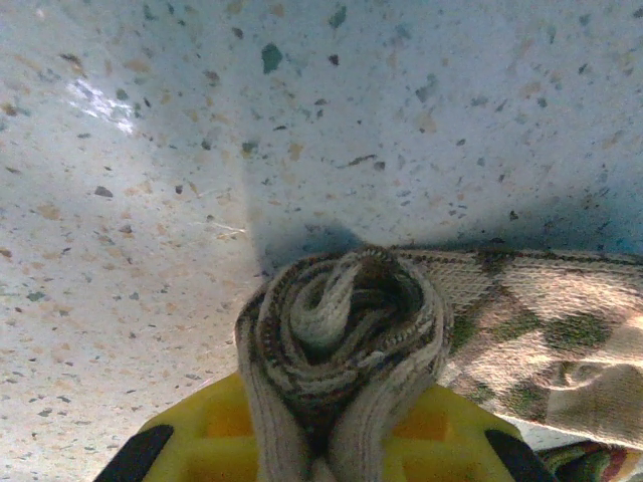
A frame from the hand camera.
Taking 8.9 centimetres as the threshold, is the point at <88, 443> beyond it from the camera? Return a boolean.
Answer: True
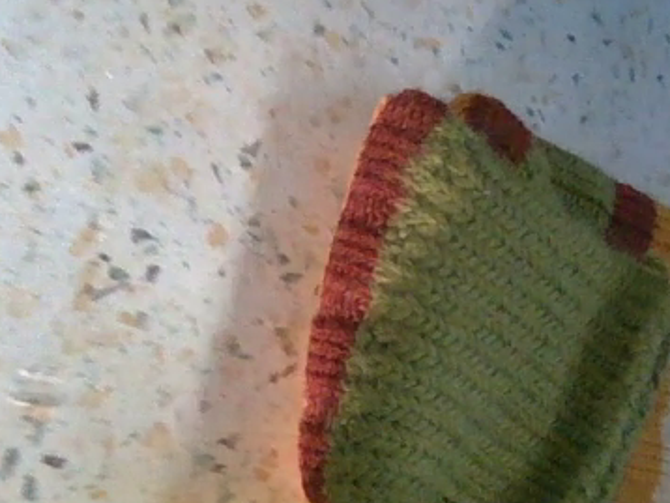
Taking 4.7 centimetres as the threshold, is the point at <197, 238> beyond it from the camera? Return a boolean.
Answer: True
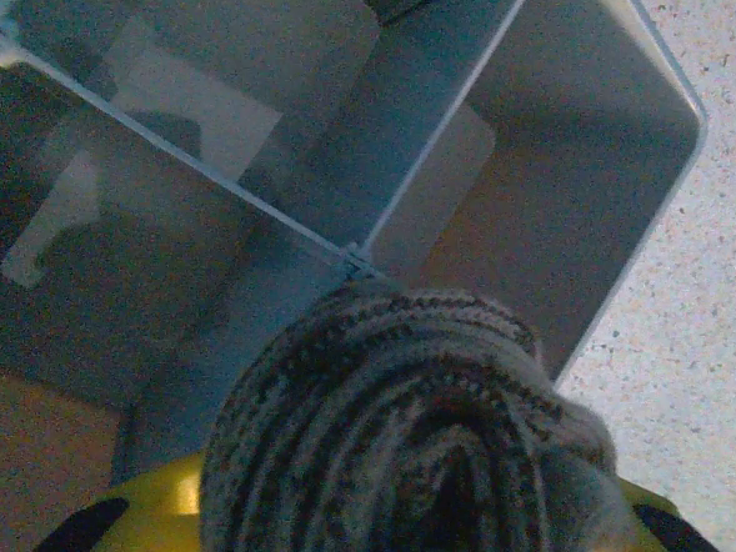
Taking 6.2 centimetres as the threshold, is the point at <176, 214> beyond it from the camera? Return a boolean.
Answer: True
